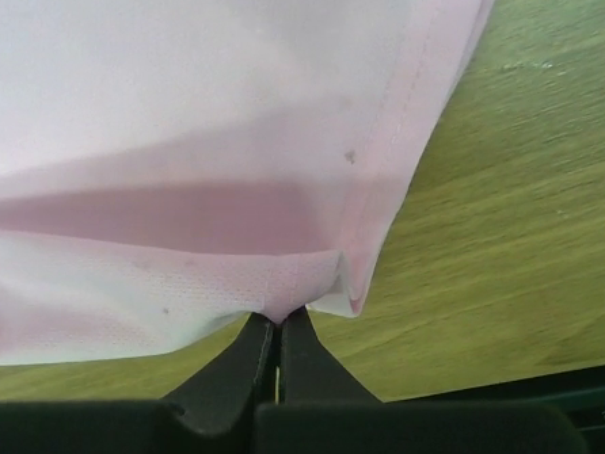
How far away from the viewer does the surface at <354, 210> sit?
17.2 cm
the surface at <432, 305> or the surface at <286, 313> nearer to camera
The surface at <286, 313>
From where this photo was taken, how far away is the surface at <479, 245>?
17.8 cm
